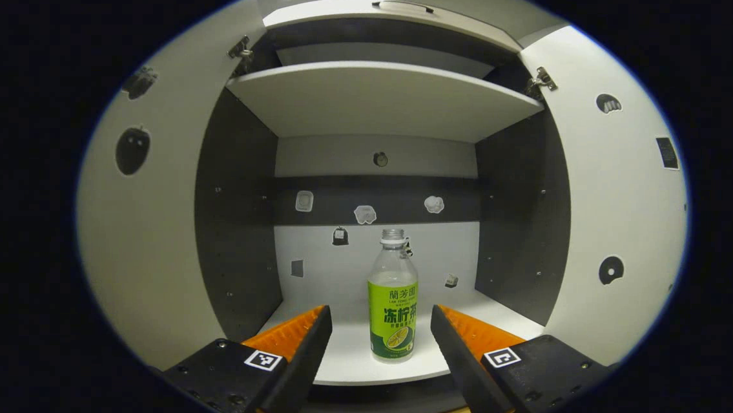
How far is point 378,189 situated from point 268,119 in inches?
11.25

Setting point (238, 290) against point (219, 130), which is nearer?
point (219, 130)

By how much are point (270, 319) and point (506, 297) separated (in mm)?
490

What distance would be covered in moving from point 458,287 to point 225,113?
62.4 cm

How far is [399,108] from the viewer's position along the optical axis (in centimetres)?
32.3

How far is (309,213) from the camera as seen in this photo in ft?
1.417

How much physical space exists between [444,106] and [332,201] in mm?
310

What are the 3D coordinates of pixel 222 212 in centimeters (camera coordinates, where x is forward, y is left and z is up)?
(22.8, 19.3, -0.5)

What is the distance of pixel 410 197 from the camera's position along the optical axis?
454 mm

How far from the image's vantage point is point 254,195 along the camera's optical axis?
33.0 cm

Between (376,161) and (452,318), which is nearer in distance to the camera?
(452,318)

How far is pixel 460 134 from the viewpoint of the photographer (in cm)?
42.7

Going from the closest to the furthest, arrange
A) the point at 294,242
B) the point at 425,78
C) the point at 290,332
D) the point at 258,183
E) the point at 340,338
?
1. the point at 290,332
2. the point at 425,78
3. the point at 340,338
4. the point at 258,183
5. the point at 294,242

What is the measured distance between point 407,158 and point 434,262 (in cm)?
28.4

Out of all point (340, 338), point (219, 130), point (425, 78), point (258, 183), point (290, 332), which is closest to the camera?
point (290, 332)

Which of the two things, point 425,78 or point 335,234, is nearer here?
point 425,78

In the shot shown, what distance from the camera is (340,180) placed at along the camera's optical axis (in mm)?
443

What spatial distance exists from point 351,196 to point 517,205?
346 millimetres

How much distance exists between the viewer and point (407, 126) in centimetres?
40.5

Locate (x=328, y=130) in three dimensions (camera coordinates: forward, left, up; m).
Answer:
(0.422, 0.085, 0.189)

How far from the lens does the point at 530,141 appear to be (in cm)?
27.4

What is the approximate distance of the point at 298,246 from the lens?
0.426 metres

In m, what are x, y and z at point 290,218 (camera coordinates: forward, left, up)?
(0.427, 0.166, -0.027)
